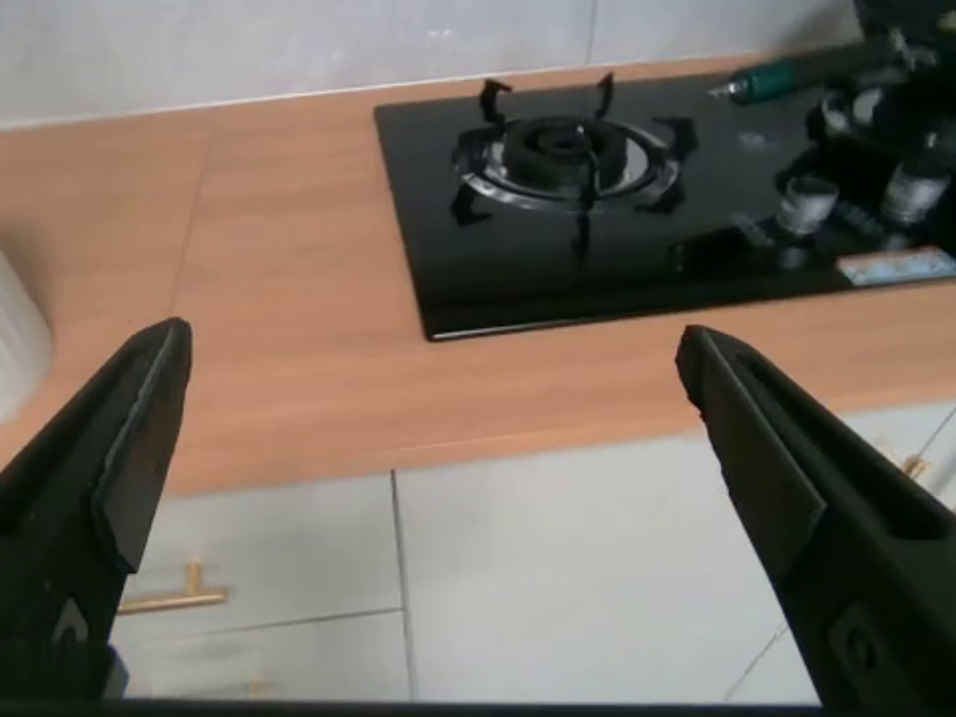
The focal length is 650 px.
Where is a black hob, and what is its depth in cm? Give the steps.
Location: (604, 202)
Edges: (398, 219), (914, 157)
Size in pixels = √((914 - 398)² + (219 - 157)²) = 520 px
Physical size ≈ 44.4 cm
Distance = focal length × physical size / size in pixels = 650 × 44.4 / 520 = 55.5 cm
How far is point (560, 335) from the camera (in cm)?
46.9
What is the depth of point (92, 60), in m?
0.796
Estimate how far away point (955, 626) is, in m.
0.063
